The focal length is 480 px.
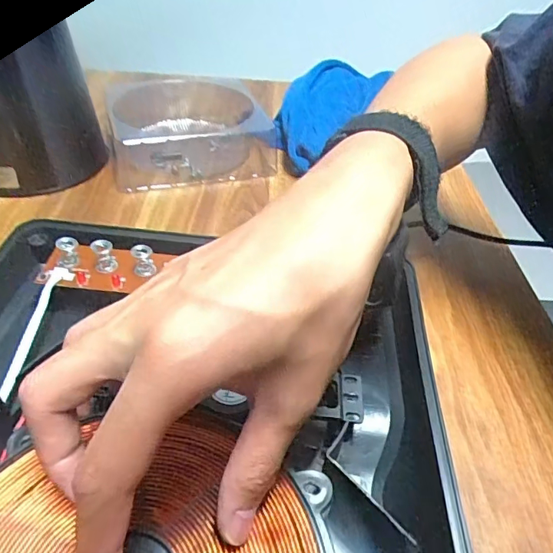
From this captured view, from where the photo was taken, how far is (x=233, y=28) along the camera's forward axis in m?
0.617

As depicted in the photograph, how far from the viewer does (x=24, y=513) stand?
19.6 centimetres

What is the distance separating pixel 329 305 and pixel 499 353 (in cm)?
22.8

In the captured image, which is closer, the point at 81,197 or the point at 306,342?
the point at 306,342

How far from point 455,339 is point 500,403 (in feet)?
0.182

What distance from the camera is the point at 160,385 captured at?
0.154 m

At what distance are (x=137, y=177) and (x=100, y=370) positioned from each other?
0.357m

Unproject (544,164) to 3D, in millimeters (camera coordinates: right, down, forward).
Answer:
(169, -70, 300)

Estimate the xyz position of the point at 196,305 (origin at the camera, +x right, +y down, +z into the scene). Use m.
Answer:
(-0.027, 0.010, 0.162)

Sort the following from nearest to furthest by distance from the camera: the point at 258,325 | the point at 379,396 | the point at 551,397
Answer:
the point at 258,325, the point at 379,396, the point at 551,397

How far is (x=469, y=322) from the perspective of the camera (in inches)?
14.34

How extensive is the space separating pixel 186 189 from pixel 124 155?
0.284 ft

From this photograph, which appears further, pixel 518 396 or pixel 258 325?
pixel 518 396

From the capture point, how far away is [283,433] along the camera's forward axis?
0.183 meters

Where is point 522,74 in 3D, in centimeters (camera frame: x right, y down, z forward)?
(14.3, -11.7, 27.7)

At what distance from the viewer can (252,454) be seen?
0.610ft

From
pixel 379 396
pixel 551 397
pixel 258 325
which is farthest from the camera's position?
pixel 551 397

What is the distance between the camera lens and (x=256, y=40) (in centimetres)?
64.6

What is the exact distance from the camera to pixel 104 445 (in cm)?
15.5

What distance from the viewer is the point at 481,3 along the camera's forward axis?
2.096 ft

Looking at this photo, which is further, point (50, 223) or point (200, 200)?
point (200, 200)

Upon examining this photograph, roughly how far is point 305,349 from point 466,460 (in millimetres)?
166

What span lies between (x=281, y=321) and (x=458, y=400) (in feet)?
0.650
